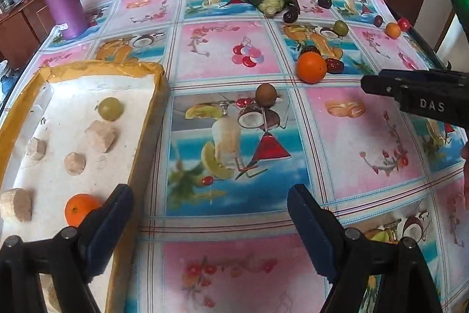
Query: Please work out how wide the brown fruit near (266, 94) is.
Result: 0.023 m or so.
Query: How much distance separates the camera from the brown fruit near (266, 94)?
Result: Somewhere near 0.208 m.
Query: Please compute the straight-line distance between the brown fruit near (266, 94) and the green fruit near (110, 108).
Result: Around 0.157 m, point to point.
